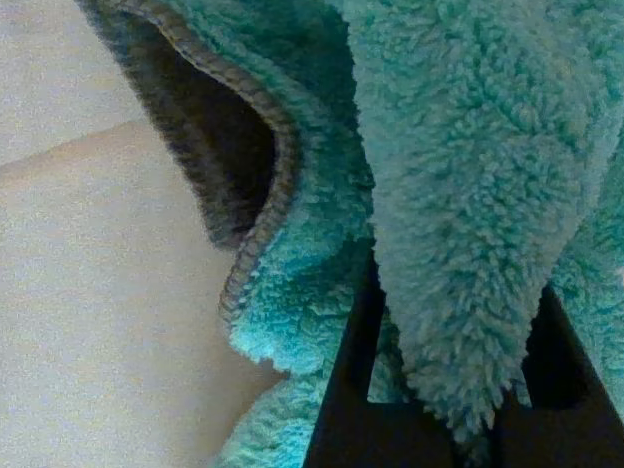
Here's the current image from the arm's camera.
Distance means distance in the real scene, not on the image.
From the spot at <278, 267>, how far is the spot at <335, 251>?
1.2 centimeters.
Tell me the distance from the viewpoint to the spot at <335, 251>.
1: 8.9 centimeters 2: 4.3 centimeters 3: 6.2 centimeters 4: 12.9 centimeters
4: 12.9 centimeters
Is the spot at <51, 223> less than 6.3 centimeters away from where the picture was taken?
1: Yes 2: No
2: No
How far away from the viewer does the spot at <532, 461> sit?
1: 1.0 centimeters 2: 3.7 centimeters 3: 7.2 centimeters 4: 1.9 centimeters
3: 7.2 centimeters
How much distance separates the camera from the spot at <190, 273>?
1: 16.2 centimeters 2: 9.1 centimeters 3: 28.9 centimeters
1: 16.2 centimeters
